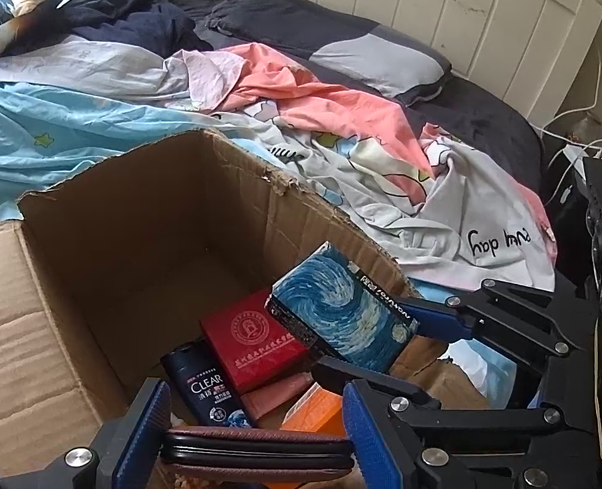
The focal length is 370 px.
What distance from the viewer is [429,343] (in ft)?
0.645

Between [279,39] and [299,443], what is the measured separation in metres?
0.879

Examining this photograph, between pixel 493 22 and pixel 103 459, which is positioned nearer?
pixel 103 459

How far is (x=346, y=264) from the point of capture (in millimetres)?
180

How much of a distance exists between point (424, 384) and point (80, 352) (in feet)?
0.619

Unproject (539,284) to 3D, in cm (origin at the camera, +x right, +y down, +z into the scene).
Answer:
(30.5, 3.9, 39.4)

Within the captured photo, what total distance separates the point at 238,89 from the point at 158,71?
14.1cm

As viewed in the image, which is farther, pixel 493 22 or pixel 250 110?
pixel 493 22

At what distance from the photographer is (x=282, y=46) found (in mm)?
776

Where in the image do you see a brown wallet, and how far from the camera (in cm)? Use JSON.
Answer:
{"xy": [257, 454], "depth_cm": 9.0}

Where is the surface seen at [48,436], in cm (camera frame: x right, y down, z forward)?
(-10.3, 7.7, 10.9)

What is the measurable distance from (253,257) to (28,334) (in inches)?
8.46

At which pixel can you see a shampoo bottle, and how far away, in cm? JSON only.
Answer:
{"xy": [209, 384], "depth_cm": 26.2}

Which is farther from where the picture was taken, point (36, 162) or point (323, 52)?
point (323, 52)

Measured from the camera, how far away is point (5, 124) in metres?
0.387

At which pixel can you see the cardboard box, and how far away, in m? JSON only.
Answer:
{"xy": [43, 302], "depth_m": 0.156}

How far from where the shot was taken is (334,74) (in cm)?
73.3

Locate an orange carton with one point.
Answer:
[314, 411]

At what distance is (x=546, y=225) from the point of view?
0.463 meters

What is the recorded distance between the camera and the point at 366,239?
216 millimetres

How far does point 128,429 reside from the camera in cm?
7.6

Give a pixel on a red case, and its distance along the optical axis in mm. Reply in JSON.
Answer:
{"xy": [253, 340], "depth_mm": 287}
